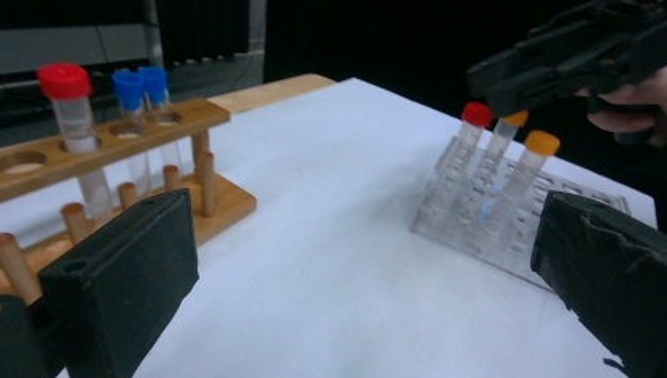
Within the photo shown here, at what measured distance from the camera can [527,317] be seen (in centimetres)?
27.1

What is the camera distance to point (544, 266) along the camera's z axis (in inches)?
3.30

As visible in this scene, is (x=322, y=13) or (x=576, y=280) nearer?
(x=576, y=280)

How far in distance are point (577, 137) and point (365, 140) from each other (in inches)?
29.00

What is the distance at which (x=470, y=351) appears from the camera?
238 mm

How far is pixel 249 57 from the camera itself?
8.590 feet

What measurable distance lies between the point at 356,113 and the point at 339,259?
308mm

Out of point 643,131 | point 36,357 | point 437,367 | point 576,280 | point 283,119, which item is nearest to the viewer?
point 36,357

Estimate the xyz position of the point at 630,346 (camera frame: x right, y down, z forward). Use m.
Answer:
(0.054, 0.029, 0.063)

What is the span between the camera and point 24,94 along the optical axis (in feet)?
5.252

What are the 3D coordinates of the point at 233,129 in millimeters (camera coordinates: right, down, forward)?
(-124, -74, 435)

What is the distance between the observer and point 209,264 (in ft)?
0.854

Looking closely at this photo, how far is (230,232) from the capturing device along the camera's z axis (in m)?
0.291

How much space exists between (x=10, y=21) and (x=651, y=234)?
2.104 meters

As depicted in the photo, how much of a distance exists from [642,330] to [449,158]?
0.248 m

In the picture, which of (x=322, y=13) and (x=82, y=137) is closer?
(x=82, y=137)

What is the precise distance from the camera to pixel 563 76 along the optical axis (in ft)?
0.727

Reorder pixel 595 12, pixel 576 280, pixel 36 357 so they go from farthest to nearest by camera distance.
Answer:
1. pixel 595 12
2. pixel 576 280
3. pixel 36 357

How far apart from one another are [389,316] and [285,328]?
0.248 ft

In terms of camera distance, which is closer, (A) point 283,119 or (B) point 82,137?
(B) point 82,137

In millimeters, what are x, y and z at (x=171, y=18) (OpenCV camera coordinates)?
(-949, -997, 2024)

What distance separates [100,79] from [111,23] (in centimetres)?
29.8

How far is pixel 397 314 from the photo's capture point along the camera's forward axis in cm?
25.3
